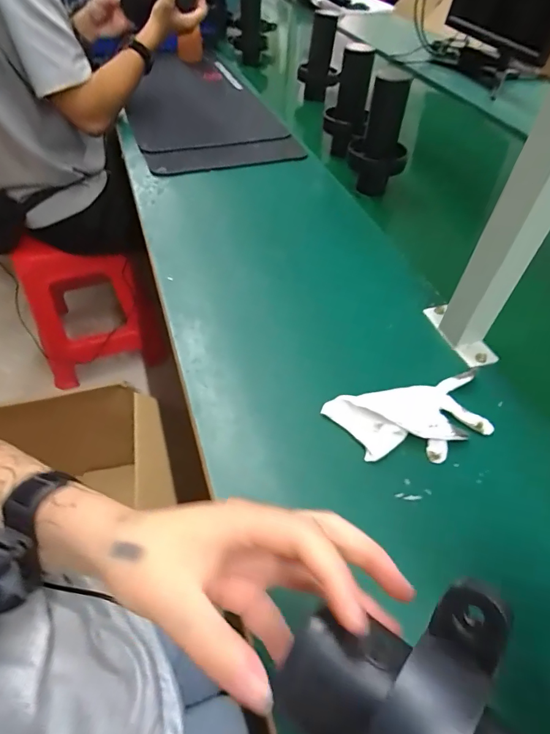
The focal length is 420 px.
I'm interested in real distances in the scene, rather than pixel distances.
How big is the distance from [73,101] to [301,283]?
1.883ft

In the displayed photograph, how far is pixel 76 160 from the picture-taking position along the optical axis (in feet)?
3.022

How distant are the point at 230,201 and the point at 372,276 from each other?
290 millimetres

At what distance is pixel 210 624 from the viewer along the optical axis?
0.186m

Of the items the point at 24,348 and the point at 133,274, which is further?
the point at 24,348

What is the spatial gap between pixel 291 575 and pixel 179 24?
99.5 cm

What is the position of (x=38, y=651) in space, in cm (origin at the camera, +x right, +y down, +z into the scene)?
(-14.9, 17.9, 26.3)

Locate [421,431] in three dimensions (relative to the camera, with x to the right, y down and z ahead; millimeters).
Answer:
(139, 61, 397)

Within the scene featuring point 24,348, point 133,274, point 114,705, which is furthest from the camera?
point 24,348

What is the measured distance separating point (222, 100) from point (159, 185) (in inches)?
17.69

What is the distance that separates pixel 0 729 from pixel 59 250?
1034 millimetres

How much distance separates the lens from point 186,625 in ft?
0.609

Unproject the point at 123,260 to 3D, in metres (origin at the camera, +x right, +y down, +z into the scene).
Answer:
(-0.389, -0.272, 1.070)

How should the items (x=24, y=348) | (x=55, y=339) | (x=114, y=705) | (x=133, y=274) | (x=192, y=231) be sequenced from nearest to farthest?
(x=114, y=705) → (x=192, y=231) → (x=133, y=274) → (x=55, y=339) → (x=24, y=348)

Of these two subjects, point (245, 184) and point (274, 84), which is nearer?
point (245, 184)

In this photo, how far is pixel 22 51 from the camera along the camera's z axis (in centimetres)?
67.9

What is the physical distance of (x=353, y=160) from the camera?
67.8 centimetres

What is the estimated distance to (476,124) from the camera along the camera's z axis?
3.509ft

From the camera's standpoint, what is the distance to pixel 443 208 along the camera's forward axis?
1.084 m

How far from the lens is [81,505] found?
252 mm

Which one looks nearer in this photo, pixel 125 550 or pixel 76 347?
pixel 125 550

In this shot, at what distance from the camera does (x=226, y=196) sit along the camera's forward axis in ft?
2.488

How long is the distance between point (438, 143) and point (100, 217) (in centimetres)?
90.0
